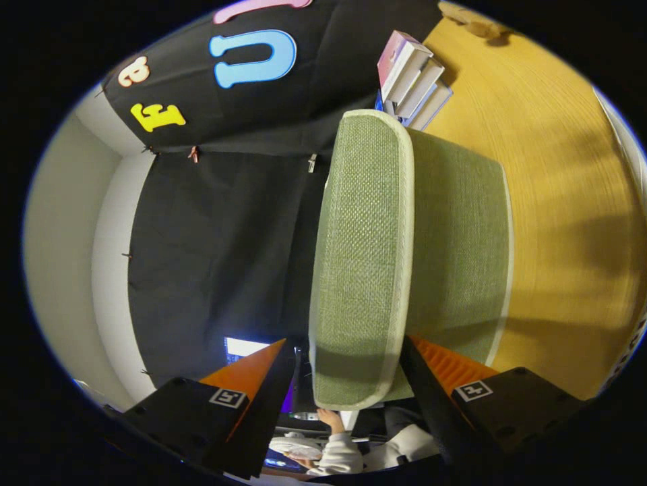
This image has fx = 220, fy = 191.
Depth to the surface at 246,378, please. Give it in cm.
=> I'd say 9cm.
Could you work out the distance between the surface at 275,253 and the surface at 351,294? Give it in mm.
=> I'd say 955mm.
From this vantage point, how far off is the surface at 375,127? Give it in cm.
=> The surface at 375,127 sits about 12cm away.
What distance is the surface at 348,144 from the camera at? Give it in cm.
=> About 13cm from the camera.
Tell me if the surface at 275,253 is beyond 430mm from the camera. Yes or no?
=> yes
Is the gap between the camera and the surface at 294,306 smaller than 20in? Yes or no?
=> no
